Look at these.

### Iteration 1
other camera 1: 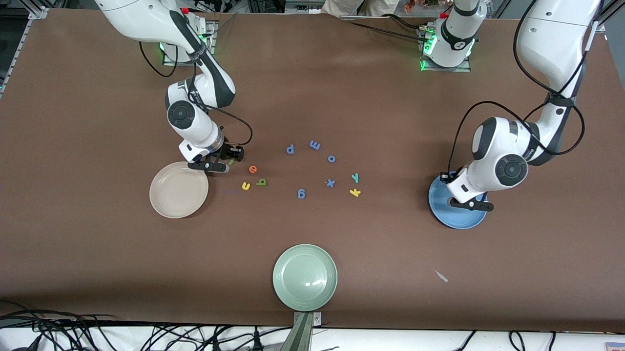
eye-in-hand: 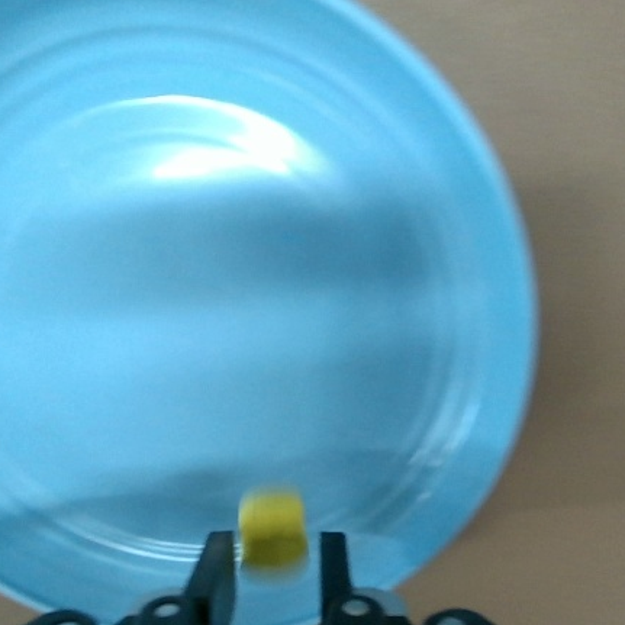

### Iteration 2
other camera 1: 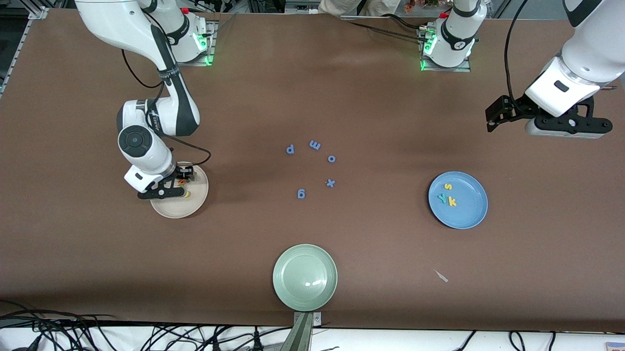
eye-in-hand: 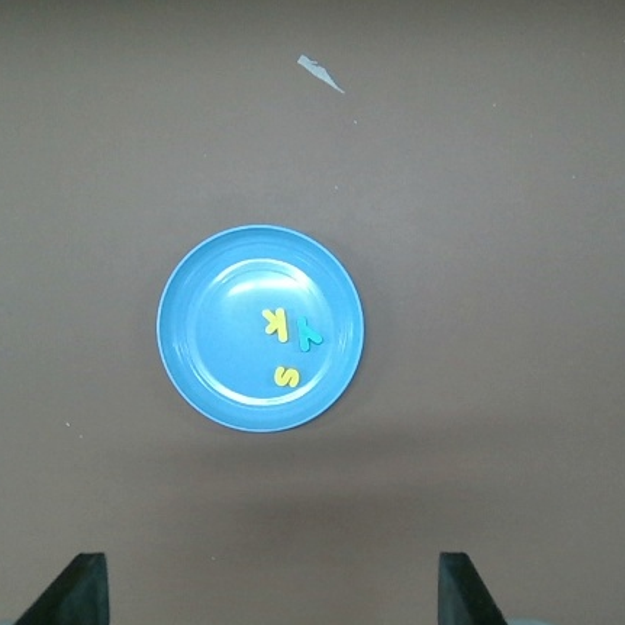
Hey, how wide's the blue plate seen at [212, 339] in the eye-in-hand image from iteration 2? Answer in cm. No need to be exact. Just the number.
20
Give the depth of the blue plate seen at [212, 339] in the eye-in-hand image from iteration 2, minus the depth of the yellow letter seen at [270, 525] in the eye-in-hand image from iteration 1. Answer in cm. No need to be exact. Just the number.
40
